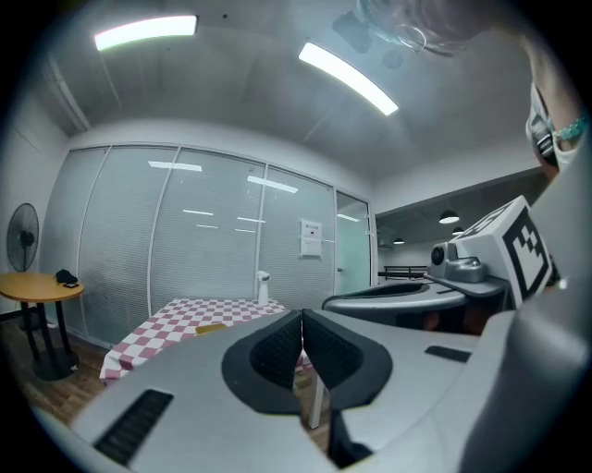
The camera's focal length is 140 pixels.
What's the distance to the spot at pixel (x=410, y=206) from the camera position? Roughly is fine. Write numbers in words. One hundred ninety-six centimetres.
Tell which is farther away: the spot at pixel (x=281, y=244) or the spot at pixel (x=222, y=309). The spot at pixel (x=281, y=244).
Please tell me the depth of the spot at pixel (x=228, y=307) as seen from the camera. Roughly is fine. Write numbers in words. One hundred four centimetres.
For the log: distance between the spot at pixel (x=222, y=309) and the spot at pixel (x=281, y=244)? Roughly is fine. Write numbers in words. Ninety-one centimetres.
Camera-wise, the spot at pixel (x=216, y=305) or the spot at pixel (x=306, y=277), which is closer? The spot at pixel (x=216, y=305).
